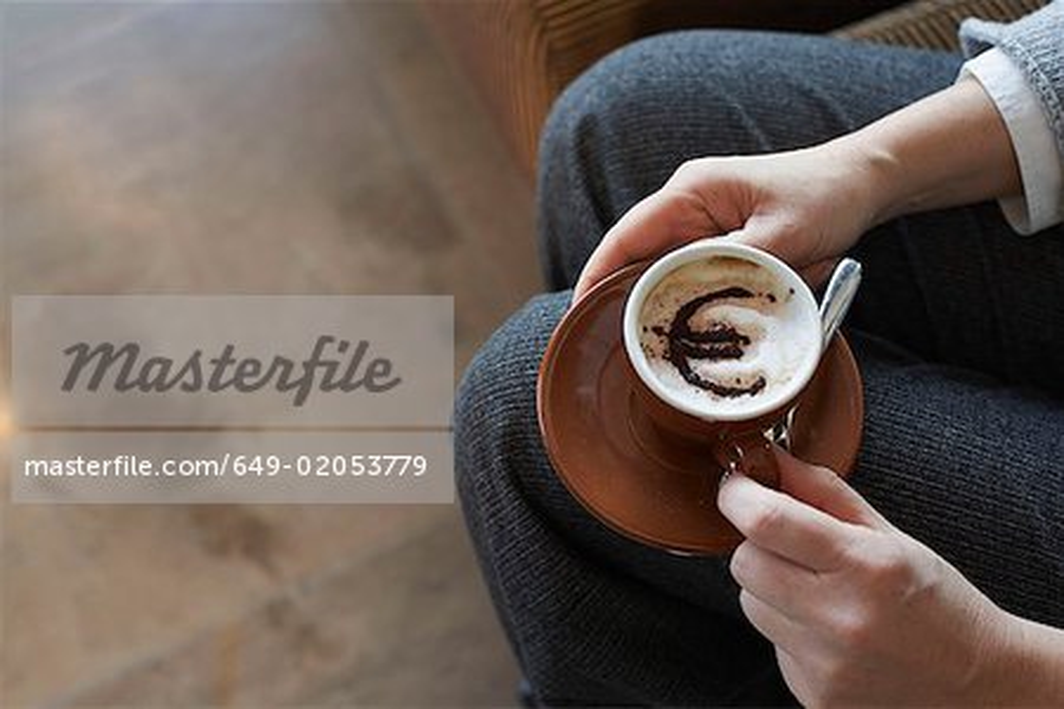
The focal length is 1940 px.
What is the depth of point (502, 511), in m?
0.98
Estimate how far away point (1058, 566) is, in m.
0.90
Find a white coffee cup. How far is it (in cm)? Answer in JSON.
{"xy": [788, 320], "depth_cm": 84.1}
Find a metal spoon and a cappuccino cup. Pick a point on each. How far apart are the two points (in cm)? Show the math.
Metal spoon: at (828, 324), depth ≈ 85.8 cm
Cappuccino cup: at (722, 348), depth ≈ 84.1 cm
Difference in the image plane ≈ 5.0 cm
Depth difference = 85.8 − 84.1 = 1.7 cm
Total distance = √(difference in the image plane² + depth difference²) = √(5.0² + 1.7²) = 5.3 cm
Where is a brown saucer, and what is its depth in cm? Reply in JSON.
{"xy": [649, 454], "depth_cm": 88.1}
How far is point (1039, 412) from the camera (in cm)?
94.8
